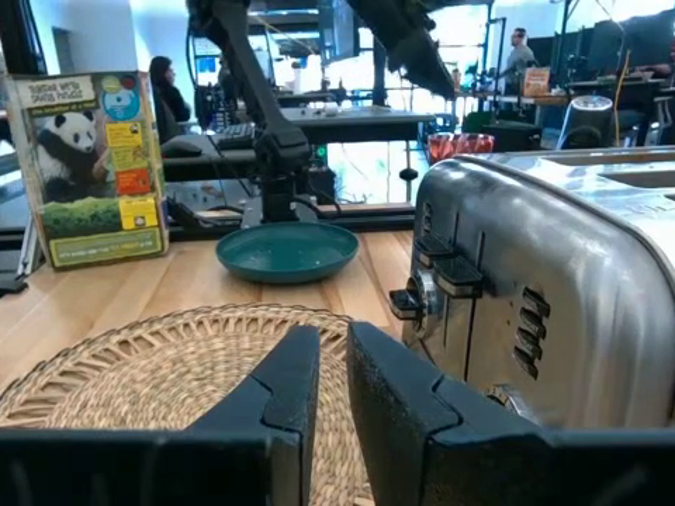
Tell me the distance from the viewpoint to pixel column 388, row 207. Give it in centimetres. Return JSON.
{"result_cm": 85.6}
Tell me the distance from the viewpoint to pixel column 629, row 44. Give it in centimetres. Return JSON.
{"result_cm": 375.2}
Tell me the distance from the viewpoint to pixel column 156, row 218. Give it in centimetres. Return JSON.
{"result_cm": 64.7}
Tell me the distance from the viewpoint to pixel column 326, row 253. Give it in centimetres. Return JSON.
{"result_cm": 64.1}
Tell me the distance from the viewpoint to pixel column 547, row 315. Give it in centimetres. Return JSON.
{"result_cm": 20.6}
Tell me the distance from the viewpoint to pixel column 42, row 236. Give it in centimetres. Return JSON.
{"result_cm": 57.5}
